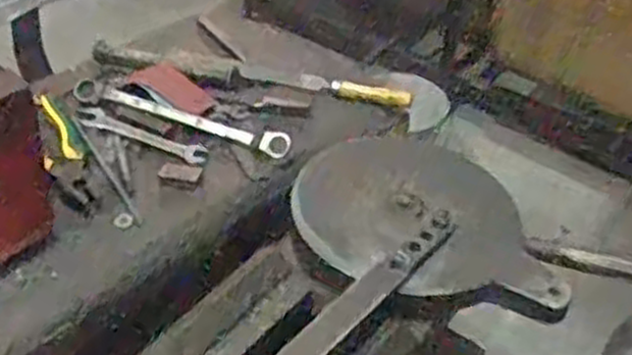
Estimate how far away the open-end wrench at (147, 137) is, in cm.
85.7
